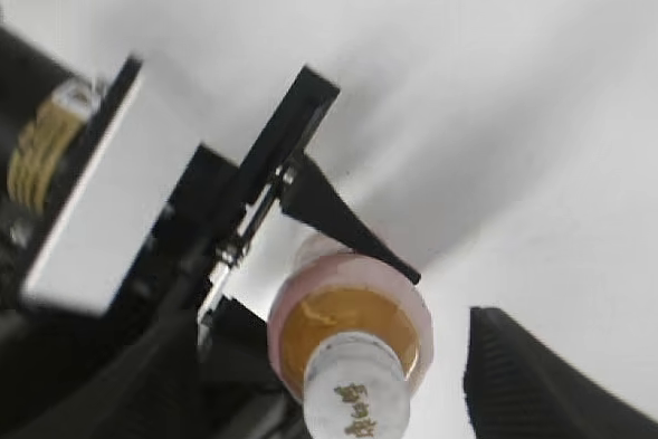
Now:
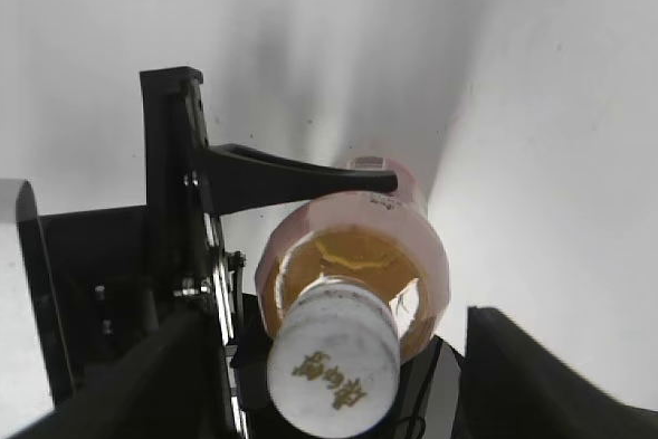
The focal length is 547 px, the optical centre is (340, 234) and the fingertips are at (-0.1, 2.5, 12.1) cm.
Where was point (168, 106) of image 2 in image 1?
[303, 106]
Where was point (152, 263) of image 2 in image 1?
[217, 217]
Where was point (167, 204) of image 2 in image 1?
[252, 181]
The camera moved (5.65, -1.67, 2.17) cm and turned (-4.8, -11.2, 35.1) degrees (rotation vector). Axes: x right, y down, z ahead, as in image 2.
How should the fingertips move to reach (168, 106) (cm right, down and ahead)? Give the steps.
Same point in image 1: (303, 106)
Lens distortion: small
With the camera's turn undone = (303, 106) rotated by (4.8, 11.2, -35.1) degrees = (322, 74)
Parallax in x = 322 - 168 = 154 px
Pixels from centre = 322 - 340 = -18 px
Depth = (focal length * move right - pixels from centre * move ahead) / parallax = (547 * 5.65 - (-18) * 2.17) / 154 = (3090.55 - (-39.06)) / 154 = 3129.61 / 154 = 20.3 cm
Right of the camera = (x - centre x) * depth / focal length = (168 - 340) * 20.3 / 547 = -6.4 cm
Down from the camera = (y - centre y) * depth / focal length = (106 - 234) * 20.3 / 547 = -4.8 cm
From the fingertips = (right, down, depth) - fingertips = (-6.4, -4.8, 20.3) - (-0.1, 2.5, 12.1) = (-6.3, -7.3, 8.2) cm
Between the fingers? no
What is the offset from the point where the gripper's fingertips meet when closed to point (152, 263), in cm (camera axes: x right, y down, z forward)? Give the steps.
Same point in image 1: (217, 217)
Lens distortion: small
With the camera's turn undone = (217, 217) rotated by (4.8, 11.2, -35.1) degrees = (318, 215)
Parallax in x = 318 - 152 = 166 px
Pixels from centre = 318 - 340 = -22 px
Depth = (focal length * move right - pixels from centre * move ahead) / parallax = (547 * 5.65 - (-22) * 2.17) / 166 = (3090.55 - (-47.74)) / 166 = 3138.29 / 166 = 18.9 cm
Right of the camera = (x - centre x) * depth / focal length = (152 - 340) * 18.9 / 547 = -6.5 cm
Down from the camera = (y - centre y) * depth / focal length = (263 - 234) * 18.9 / 547 = 1.0 cm
From the fingertips = (right, down, depth) - fingertips = (-6.5, 1.0, 18.9) - (-0.1, 2.5, 12.1) = (-6.4, -1.5, 6.8) cm
Between the fingers? no
